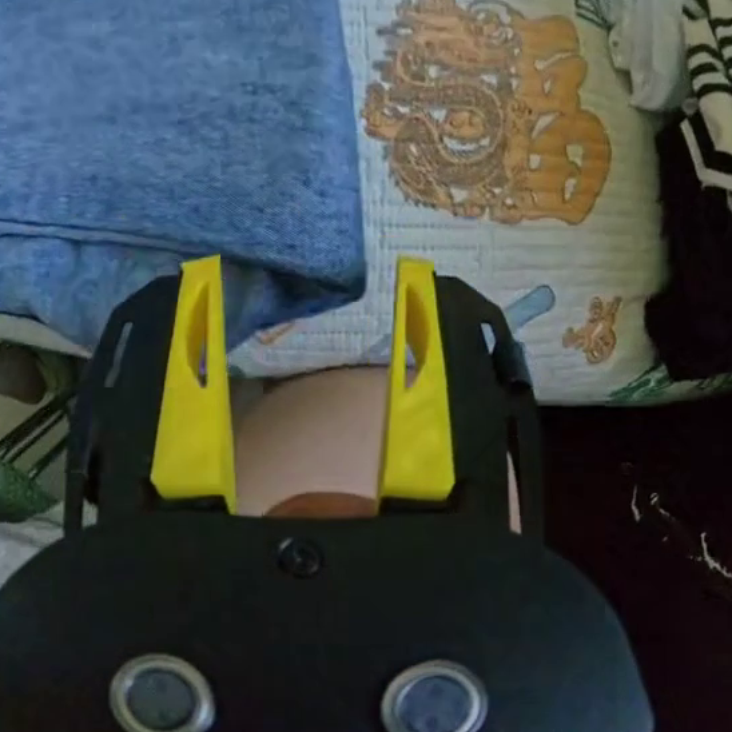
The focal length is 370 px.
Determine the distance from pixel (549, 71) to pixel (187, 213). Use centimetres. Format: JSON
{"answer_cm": 30.6}
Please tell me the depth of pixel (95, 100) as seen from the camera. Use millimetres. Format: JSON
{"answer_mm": 158}
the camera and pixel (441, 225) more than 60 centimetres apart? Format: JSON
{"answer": false}
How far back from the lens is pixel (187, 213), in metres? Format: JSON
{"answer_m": 0.190}
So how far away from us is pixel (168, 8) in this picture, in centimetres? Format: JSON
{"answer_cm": 14.3}
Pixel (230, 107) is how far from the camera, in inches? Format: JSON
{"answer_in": 6.9}
